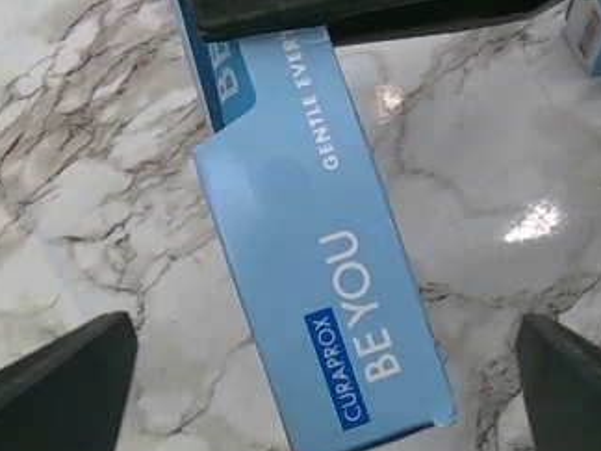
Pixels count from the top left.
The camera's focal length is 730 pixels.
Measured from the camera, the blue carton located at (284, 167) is 133mm away.
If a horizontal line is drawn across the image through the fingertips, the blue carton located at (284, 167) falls above it.
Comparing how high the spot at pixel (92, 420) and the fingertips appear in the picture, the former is lower.
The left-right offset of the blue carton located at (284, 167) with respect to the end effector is 6mm to the left.
